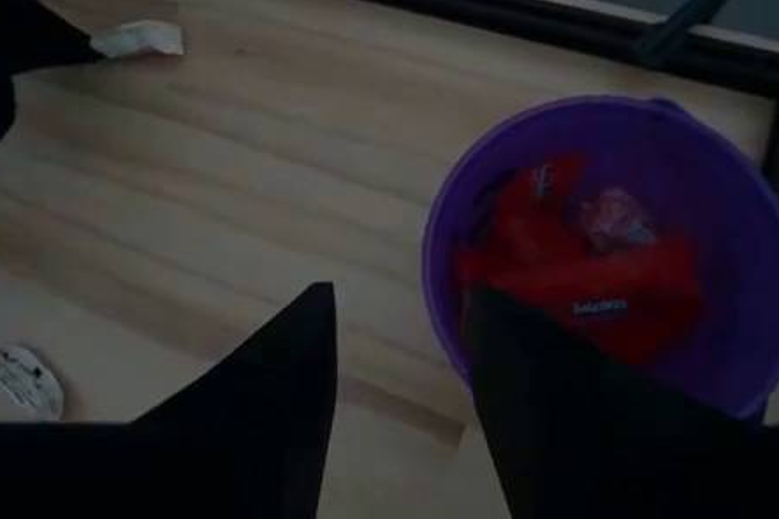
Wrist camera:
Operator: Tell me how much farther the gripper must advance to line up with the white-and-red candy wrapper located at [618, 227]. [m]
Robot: About 0.182 m along the axis.
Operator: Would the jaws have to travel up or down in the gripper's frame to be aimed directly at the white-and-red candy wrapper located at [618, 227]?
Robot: Move down.
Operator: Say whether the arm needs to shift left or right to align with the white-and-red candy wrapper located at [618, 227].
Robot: That's right.
